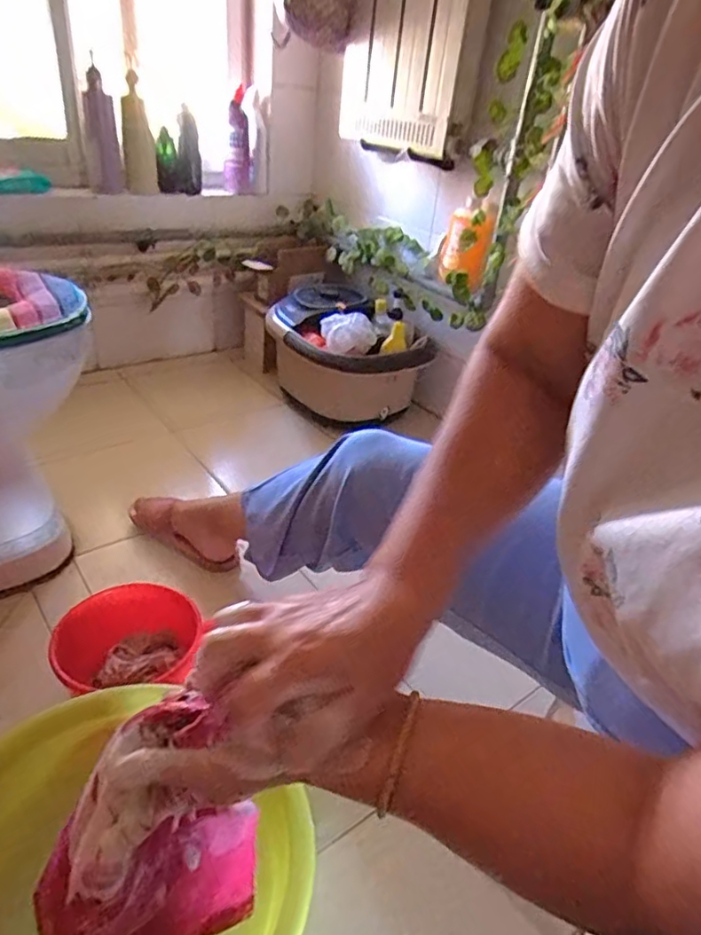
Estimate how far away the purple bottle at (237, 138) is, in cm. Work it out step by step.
Edges: (242, 83), (236, 194)
True size ≈ 26.6 cm
Apparent size = √((242 - 236)² + (194 - 83)²) = 111 px
Focal length ≈ 600 px
Depth = focal length × true size / apparent size = 600 × 26.6 / 111 = 143.8 cm
